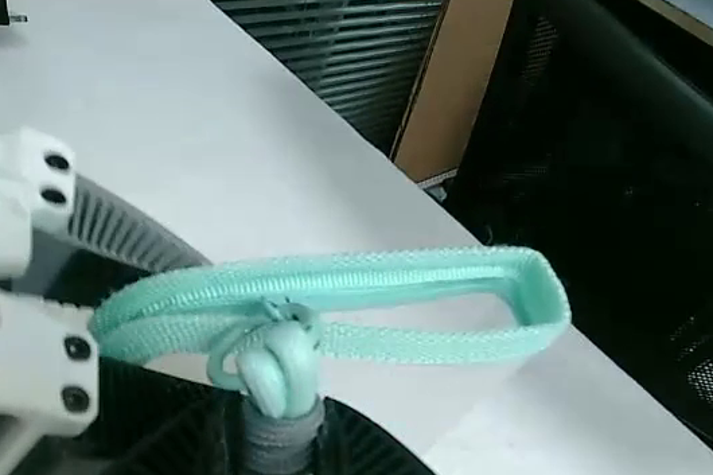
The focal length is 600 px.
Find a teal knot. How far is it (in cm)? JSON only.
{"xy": [275, 346], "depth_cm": 11.9}
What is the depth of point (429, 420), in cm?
39.5
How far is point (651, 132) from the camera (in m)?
0.400
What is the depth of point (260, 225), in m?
0.462
